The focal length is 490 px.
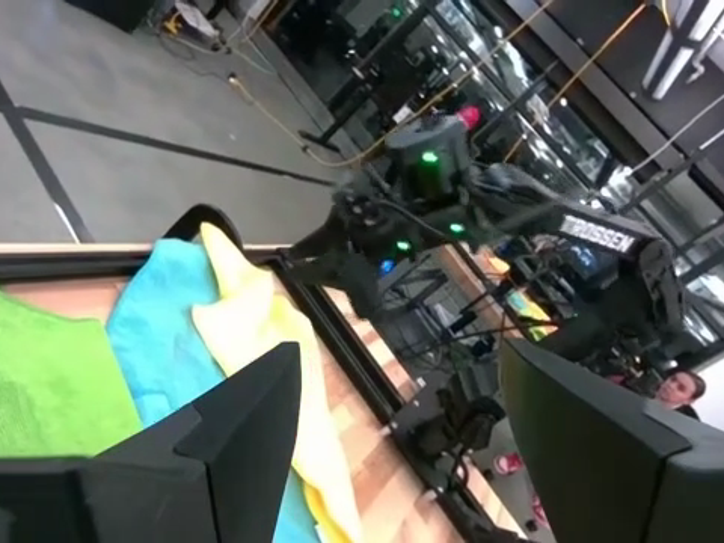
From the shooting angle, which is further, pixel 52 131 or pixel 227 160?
pixel 227 160

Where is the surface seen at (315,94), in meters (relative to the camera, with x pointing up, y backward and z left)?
(1.883, -5.198, 0.493)

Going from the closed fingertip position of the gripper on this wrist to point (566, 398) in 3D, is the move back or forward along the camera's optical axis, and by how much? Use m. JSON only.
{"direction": "back", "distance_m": 0.032}

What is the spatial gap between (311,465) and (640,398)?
0.472 m

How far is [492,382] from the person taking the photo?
664 mm

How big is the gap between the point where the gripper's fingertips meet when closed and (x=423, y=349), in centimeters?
296.3

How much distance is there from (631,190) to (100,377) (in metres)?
4.480

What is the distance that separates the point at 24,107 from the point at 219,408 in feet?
7.892

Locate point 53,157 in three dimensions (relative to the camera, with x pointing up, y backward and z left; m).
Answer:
(0.446, -1.881, 1.210)

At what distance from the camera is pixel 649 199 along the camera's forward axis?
4026 mm

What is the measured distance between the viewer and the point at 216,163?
2.970 m

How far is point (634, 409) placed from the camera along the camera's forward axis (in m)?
0.071

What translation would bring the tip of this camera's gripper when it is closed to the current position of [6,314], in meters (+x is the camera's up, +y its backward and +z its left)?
(-0.014, -0.270, 0.291)

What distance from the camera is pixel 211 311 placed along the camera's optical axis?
58.1 cm

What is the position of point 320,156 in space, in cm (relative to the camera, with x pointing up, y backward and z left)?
(113.7, -483.1, 41.3)

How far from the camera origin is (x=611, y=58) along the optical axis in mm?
3964

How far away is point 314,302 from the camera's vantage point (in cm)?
78.3

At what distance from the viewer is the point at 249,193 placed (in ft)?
10.034

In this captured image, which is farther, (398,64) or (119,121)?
(398,64)

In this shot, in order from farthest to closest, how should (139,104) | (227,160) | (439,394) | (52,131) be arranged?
1. (227,160)
2. (139,104)
3. (52,131)
4. (439,394)

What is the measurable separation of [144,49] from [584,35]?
3.399 meters

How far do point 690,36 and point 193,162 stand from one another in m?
3.001

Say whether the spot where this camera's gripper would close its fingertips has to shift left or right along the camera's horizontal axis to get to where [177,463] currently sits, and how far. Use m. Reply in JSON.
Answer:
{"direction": "left", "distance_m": 0.029}

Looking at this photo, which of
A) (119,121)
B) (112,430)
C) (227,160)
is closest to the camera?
(112,430)

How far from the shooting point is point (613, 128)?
4031mm

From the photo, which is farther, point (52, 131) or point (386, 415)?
point (52, 131)

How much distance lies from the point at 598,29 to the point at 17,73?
13.253ft
